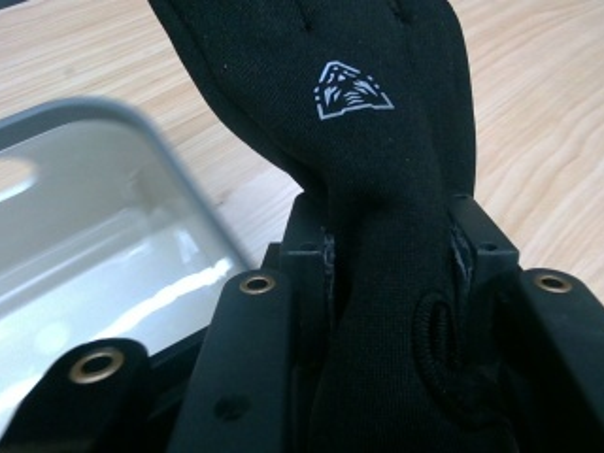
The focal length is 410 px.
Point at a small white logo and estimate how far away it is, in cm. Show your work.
Location: (352, 91)
Edge pixels: (315, 92), (374, 82)
Size in the image = sqrt((374 - 315)^2 + (92 - 82)^2) = 60 px
Physical size ≈ 1.5 cm
Distance from the camera = focal length * physical size / size in the image = 410 * 1.5 / 60 = 10.2 cm
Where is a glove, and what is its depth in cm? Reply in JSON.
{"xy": [385, 170], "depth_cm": 9.1}
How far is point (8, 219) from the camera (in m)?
0.227
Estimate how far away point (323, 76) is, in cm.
9.7
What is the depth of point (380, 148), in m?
0.092
